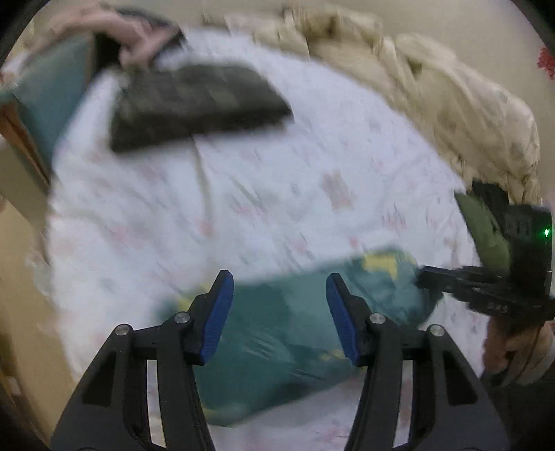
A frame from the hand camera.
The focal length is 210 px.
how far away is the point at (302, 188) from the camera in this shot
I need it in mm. ~312 mm.
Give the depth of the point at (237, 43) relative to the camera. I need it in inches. ~26.2 in.
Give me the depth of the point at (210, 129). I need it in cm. ~32.1 cm.
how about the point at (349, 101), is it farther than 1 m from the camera No.
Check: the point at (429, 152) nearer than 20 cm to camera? No.
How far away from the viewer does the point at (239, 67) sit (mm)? ~401 mm.
